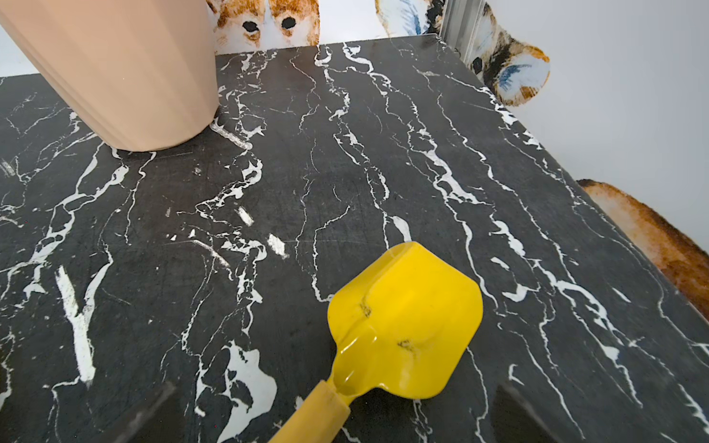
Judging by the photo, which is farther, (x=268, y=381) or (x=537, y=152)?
(x=537, y=152)

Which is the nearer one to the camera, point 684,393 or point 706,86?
point 684,393

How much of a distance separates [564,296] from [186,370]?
0.717 ft

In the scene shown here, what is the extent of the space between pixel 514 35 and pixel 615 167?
183mm

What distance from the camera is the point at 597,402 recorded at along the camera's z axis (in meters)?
0.17

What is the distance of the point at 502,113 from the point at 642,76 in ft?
0.33

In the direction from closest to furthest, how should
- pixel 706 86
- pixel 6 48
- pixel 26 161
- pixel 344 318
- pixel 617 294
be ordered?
pixel 344 318 → pixel 617 294 → pixel 706 86 → pixel 26 161 → pixel 6 48

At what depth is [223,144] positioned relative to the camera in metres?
0.27

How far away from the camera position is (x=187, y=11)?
0.673 feet

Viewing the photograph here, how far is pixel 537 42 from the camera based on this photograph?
0.35m

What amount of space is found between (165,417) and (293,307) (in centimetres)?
11.5

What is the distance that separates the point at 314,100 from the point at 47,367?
271 mm

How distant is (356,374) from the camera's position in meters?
0.14

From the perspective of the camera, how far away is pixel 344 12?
405mm

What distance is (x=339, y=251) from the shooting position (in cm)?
21.3

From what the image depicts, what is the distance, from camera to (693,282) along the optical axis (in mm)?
244

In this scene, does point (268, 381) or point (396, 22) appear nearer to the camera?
point (268, 381)

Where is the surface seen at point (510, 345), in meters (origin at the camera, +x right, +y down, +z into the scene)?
(0.085, 0.063, 0.182)

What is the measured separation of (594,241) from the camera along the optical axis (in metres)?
0.23

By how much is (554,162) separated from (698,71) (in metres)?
0.10

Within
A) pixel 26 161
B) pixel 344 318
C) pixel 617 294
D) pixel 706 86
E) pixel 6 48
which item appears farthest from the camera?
pixel 6 48

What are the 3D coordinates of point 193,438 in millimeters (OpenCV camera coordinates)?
(-75, 94, 147)

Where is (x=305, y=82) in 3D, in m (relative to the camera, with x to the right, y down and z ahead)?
(-0.054, -0.139, 0.339)
